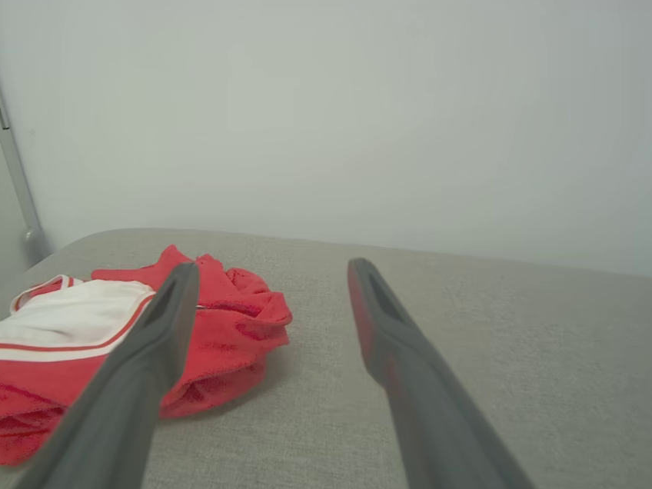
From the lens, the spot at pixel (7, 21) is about 0.530 meters away.
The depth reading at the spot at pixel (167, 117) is 0.587 meters.
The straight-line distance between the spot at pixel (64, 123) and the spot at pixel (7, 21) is 0.169 meters.
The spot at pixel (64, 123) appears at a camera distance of 0.601 meters.
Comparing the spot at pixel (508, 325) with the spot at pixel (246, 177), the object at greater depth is the spot at pixel (246, 177).
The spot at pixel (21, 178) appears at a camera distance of 0.643 meters.
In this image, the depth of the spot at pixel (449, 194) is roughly 0.616 meters.
